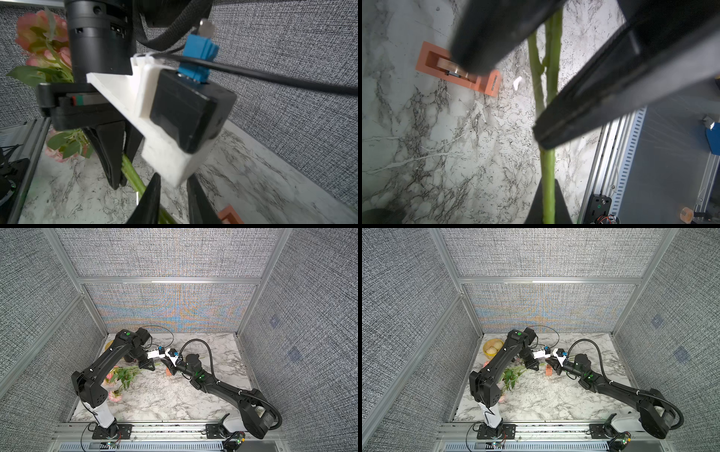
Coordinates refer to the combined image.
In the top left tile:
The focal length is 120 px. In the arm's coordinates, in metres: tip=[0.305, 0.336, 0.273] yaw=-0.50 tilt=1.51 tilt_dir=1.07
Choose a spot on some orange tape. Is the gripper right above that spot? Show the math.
Orange tape: pixel (230, 216)
Going straight down, the gripper lands at: (175, 180)
Gap right in the image ≈ 0.127 m
Gap up in the image ≈ 0.064 m, after correcting for the viewing angle (in raw pixels, the point is below the landing spot)
Image right, in the arm's axes = (cos(yaw), sin(yaw)) = (cos(-0.50), sin(-0.50)) = (0.878, -0.479)
Image up, in the arm's axes = (-sin(yaw), cos(yaw)) = (0.479, 0.878)
Move = gap right × image right + gap up × image up = 0.127 × (0.878, -0.479) + 0.064 × (0.479, 0.878) = (0.142, -0.005) m
New position = tip + move = (0.305, 0.336) + (0.142, -0.005) = (0.447, 0.331) m
Distance to move = √(0.142² + (-0.005)²) = 0.142 m
Lined up (within 0.02 m)? 0.142 ≥ 0.02, so no
